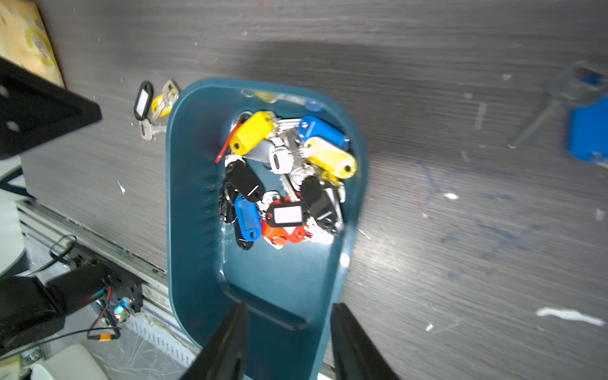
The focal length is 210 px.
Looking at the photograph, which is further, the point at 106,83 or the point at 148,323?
the point at 148,323

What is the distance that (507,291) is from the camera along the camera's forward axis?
0.17m

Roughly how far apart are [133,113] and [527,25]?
0.40 metres

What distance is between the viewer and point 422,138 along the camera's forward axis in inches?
6.52

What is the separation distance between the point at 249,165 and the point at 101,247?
0.37 meters

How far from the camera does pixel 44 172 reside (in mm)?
434

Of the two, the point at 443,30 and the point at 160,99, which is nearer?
the point at 443,30

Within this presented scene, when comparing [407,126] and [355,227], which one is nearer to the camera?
[355,227]

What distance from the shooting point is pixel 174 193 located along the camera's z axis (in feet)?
0.62

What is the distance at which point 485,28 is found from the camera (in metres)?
0.14

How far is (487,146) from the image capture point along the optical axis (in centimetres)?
15.1

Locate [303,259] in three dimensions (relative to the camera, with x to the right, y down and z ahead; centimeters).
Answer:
(1.0, 6.9, 22.9)

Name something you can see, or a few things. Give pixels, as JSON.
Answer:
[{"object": "blurred blue tag", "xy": [585, 131]}]

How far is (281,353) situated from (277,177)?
0.564 feet

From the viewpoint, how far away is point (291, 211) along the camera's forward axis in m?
0.20

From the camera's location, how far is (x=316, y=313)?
237 millimetres

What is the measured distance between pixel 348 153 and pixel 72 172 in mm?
503

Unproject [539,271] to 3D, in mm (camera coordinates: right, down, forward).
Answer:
(178, 55, 154)
